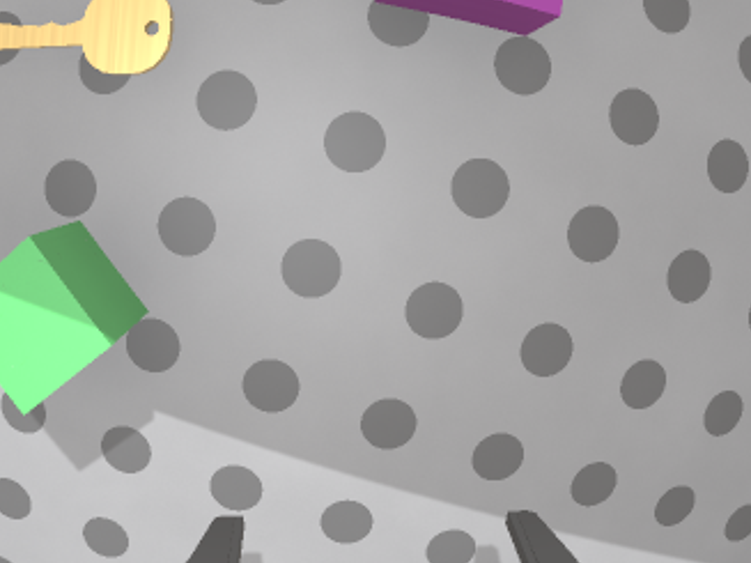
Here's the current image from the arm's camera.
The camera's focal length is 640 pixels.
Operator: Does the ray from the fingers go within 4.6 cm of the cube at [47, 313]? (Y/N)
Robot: N
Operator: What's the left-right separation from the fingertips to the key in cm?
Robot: Left 7.1 cm
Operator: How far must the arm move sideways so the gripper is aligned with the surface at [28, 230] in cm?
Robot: Left 9.6 cm
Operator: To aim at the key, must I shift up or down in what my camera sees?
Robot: Up
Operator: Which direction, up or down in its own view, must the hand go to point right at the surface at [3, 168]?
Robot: Up
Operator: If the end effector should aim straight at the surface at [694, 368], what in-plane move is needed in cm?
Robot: Right 10.1 cm, up 2.4 cm
